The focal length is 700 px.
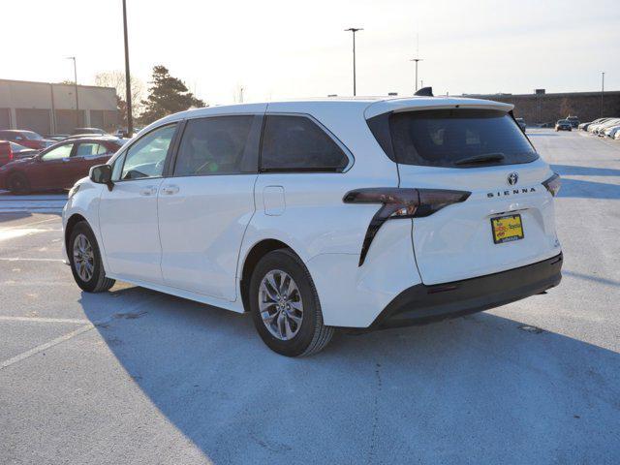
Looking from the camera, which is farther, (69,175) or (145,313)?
(69,175)

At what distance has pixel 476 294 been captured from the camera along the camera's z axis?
442 centimetres

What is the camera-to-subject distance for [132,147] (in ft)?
21.2

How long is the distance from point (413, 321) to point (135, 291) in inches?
150

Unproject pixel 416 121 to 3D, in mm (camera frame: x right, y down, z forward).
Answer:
(683, -714, 4477)

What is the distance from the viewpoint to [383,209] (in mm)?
4211

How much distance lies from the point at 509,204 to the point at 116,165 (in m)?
3.77

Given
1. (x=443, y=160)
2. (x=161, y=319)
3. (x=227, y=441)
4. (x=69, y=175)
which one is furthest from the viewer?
(x=69, y=175)

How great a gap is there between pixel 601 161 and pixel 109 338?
24.8 meters

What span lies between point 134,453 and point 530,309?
375cm

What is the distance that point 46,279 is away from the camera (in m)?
7.80

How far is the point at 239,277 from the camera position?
17.0ft

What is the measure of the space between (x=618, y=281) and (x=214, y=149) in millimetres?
4162

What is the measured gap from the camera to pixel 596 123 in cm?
7738

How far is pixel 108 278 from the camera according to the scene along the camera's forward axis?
22.8 ft

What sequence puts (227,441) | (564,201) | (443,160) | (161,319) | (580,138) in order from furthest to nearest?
(580,138) > (564,201) > (161,319) > (443,160) > (227,441)

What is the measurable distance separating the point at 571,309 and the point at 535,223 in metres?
1.50

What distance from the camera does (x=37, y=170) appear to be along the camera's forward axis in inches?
725

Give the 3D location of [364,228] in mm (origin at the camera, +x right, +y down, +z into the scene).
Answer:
(334, -27, 4250)

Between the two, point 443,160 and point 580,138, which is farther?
point 580,138

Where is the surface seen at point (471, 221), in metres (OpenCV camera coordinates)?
(1.01, -0.07, 4.36)

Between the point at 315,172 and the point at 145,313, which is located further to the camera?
the point at 145,313

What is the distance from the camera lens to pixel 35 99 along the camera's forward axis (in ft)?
243
